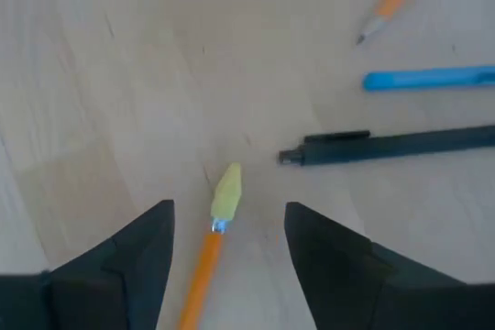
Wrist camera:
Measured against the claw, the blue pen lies right.
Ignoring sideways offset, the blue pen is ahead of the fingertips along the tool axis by 44 mm.
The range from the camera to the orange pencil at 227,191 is 130 mm.
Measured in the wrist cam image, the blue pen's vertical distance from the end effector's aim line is 46 mm up.
